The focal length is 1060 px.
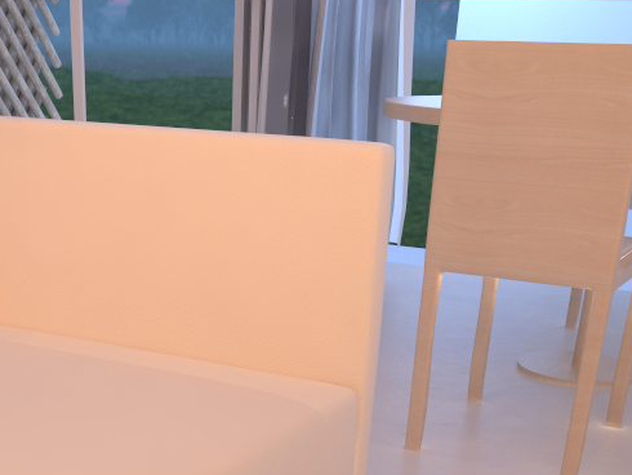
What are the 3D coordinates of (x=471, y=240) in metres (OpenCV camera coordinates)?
(0.16, 0.01, 1.15)

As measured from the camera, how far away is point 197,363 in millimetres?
739

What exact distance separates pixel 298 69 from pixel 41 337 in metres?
1.48

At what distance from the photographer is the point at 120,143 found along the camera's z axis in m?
0.77

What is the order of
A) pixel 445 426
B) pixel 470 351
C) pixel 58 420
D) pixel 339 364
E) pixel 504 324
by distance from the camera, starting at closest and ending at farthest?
pixel 58 420 → pixel 339 364 → pixel 445 426 → pixel 470 351 → pixel 504 324

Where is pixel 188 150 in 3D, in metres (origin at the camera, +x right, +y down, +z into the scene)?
(-0.08, -0.05, 0.75)

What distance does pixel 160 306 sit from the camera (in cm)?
77

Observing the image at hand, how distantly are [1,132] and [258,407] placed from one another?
1.01 feet

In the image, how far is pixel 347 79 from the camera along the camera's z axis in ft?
7.33

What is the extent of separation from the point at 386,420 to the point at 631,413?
1.05 ft

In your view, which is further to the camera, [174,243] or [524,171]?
[524,171]

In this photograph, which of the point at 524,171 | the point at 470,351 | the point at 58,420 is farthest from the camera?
the point at 470,351

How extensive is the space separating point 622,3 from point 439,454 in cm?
736

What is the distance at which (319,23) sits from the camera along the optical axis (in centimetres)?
223

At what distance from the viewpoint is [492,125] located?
1130 millimetres

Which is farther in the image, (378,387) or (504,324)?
(504,324)

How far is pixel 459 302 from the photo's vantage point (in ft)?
6.57

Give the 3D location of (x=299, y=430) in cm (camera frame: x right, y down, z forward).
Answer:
(-1, 11, 63)

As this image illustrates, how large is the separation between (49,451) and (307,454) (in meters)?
0.17

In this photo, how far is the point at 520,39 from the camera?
8.42 metres

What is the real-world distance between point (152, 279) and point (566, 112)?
0.49 meters

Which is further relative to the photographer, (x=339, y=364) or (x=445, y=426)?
(x=445, y=426)

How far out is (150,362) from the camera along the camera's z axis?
73 cm
